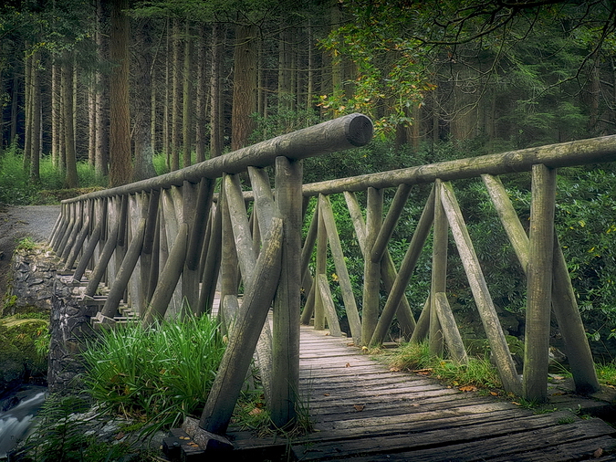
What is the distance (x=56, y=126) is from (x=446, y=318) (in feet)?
99.3

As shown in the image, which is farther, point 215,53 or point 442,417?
point 215,53

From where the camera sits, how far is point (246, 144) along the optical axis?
1328 centimetres

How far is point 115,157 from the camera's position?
15.8 meters

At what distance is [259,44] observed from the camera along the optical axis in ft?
57.7

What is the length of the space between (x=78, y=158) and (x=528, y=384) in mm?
40729

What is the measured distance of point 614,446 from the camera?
10.3 ft

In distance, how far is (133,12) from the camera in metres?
12.6

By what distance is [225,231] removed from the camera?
13.3 feet

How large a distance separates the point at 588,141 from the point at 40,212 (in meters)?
18.2

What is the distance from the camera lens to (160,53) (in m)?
27.3

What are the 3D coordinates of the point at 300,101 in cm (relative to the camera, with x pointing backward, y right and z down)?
(-2358, -32, -548)

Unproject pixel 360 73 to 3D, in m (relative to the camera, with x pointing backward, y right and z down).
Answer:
(-7.91, 0.75, -2.23)

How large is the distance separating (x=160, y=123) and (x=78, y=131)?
30.6ft

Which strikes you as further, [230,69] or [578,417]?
[230,69]

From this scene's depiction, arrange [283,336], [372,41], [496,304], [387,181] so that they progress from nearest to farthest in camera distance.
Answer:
[283,336]
[387,181]
[372,41]
[496,304]

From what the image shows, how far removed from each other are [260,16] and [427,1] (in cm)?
785

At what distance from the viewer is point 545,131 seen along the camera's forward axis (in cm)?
1398

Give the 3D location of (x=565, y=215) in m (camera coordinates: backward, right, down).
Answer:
(-9.46, 4.31, -0.25)

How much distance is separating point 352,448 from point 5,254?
46.4 feet

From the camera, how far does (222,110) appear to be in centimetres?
1929

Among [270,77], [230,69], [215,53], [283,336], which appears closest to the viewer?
[283,336]

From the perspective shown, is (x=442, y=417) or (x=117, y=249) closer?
(x=442, y=417)
